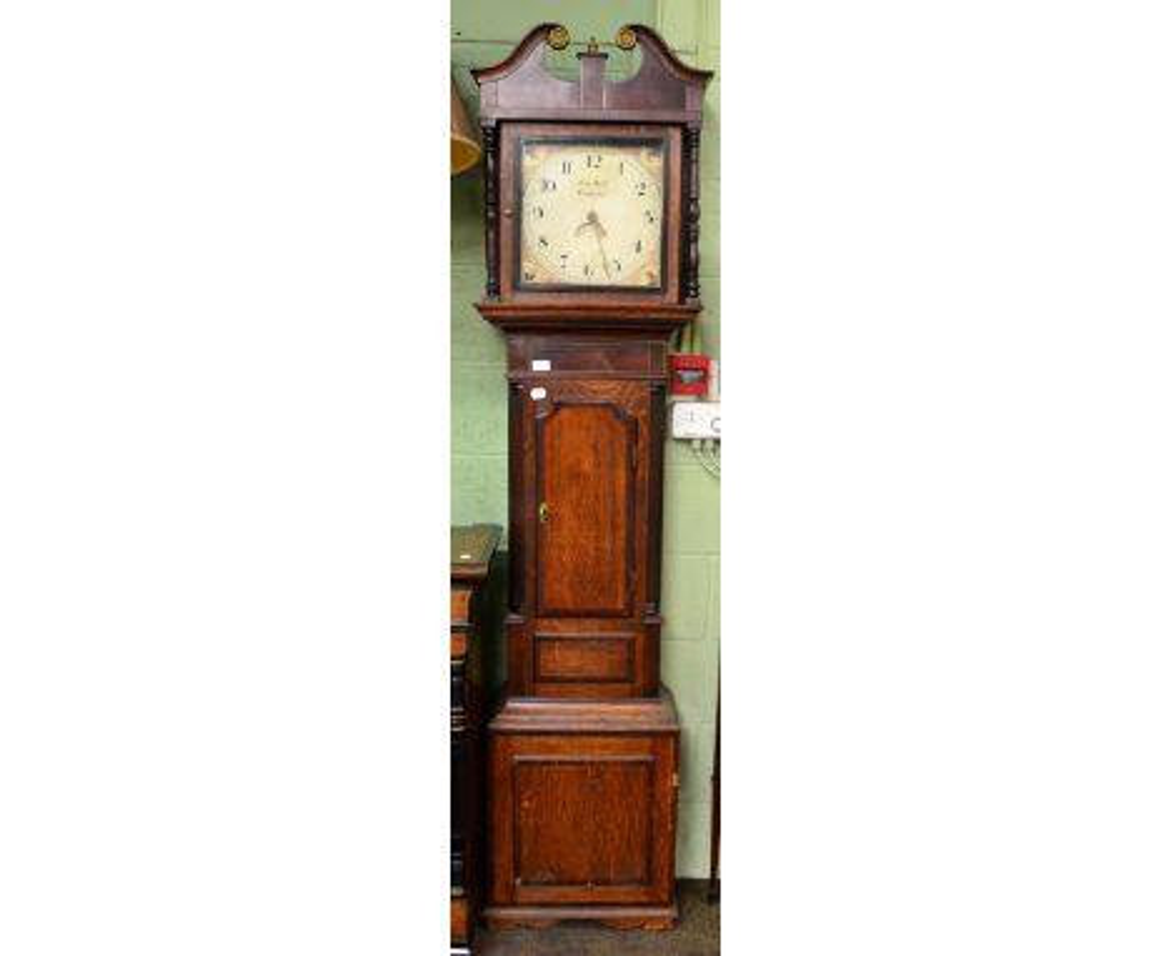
Question: Let me know the length of the oak longcase clock at (x=586, y=469). In metres, please.
Answer: 2.0 metres.

Question: the clock dial at (x=591, y=213) how wide
In metres, please.
Answer: 0.3 metres.

Question: Measure the straight-line distance from the oak longcase clock at (x=586, y=469) to the clock dial at (x=591, y=213). In metres, please.
Answer: 0.6 metres.

Question: Give the depth of the clock dial at (x=591, y=213) relative to the camera. In metres, please.
Answer: 3.1 metres.

